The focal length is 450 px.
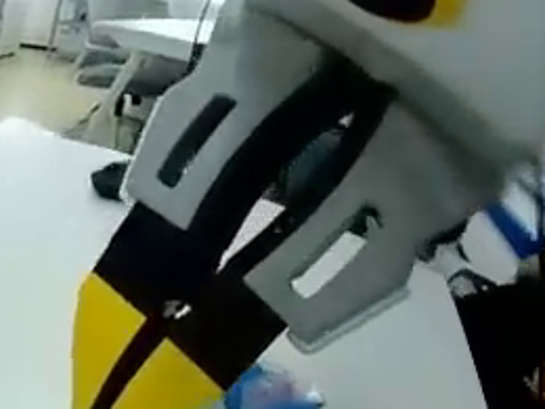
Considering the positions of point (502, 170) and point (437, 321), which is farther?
point (437, 321)

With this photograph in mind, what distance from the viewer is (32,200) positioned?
0.37 metres

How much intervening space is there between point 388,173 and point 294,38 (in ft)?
0.13

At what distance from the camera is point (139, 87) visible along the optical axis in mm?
1933

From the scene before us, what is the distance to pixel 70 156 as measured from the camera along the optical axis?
47.8 centimetres

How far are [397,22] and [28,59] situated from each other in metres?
4.42

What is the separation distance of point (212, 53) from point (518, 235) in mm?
2498

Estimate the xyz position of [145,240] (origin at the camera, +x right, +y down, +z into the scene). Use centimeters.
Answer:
(-3.1, 0.8, 10.7)

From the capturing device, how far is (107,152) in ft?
1.69

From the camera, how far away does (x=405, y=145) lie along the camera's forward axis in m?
0.10

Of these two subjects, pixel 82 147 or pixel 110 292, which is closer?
pixel 110 292

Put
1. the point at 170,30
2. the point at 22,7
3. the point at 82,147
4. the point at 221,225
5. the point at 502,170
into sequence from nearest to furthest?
the point at 502,170, the point at 221,225, the point at 82,147, the point at 170,30, the point at 22,7

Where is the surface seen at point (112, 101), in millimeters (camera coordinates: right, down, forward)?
(-669, -480, 1809)

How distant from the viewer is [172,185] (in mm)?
109

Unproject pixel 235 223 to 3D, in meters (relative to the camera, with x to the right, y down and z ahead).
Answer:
(-0.010, 0.005, 0.117)

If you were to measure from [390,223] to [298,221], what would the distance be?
0.02m

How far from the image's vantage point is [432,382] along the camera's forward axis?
13.35 inches

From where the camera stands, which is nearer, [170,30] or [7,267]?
[7,267]

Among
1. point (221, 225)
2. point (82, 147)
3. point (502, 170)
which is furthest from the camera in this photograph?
point (82, 147)

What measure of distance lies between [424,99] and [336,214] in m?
0.03

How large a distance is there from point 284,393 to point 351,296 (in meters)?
0.05

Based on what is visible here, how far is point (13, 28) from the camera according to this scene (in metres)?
3.48

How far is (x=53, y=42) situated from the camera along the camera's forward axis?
12.269ft
